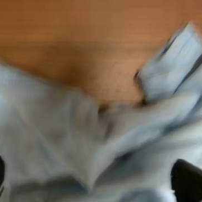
> Lateral shift needed to align the end effector with the shirt at (49, 123) (centimeters)?
Measured sideways from the fingers, the position of the shirt at (49, 123) is 3 cm to the left.
> Along the viewing direction, how far away is the shirt at (49, 123) (centimeters)?
The range from the camera to the shirt at (49, 123) is 16 cm.
